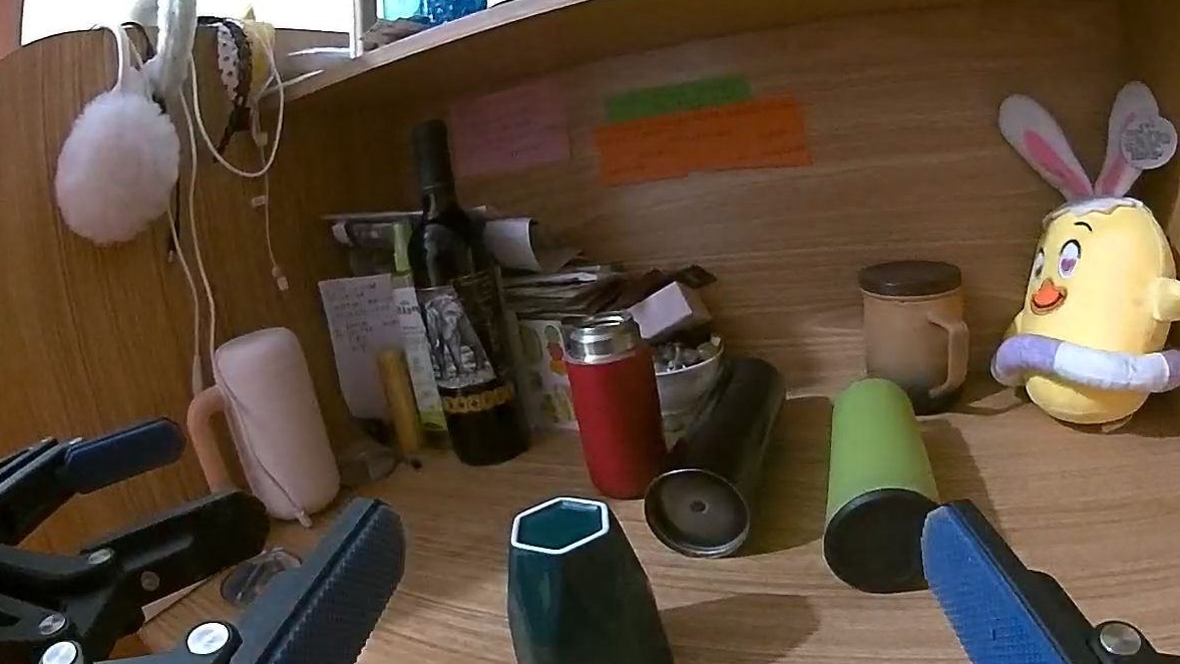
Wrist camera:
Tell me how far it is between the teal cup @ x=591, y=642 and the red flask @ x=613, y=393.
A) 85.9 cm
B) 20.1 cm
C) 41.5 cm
B
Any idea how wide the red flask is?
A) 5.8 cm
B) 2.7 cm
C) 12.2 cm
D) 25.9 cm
A
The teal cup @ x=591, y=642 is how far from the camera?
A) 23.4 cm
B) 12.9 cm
A
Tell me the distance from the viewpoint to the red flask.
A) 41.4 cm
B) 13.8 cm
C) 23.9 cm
A
